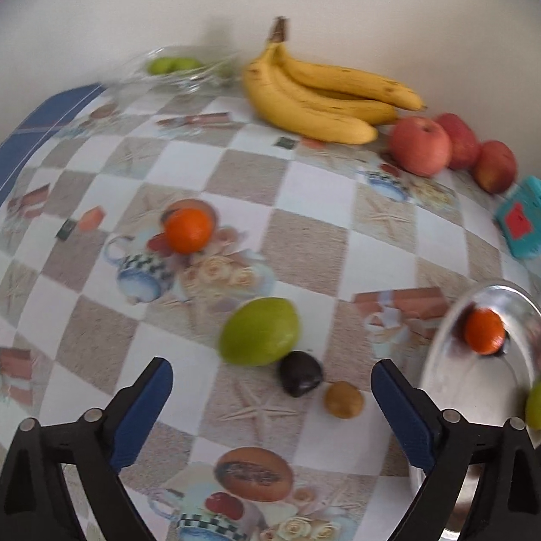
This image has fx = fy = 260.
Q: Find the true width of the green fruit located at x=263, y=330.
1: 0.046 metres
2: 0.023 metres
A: 1
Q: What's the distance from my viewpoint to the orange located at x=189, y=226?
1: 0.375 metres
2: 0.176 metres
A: 2
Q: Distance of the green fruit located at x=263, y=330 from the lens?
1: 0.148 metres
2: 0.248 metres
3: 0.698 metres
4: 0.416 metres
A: 1
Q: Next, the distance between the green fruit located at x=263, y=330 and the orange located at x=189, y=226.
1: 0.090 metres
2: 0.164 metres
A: 1
